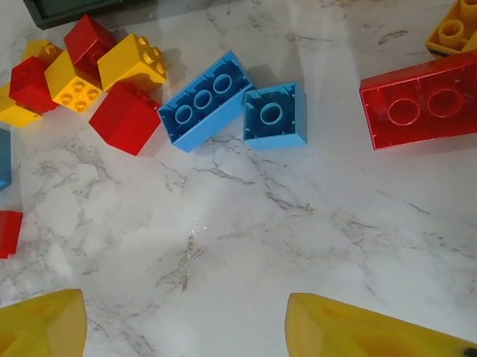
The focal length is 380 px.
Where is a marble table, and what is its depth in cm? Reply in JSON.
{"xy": [262, 249], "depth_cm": 21.9}
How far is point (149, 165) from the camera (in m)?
0.285
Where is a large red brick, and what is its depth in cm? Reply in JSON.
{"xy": [426, 101], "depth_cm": 16.9}
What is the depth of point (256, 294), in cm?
21.4
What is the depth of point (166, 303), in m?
0.244
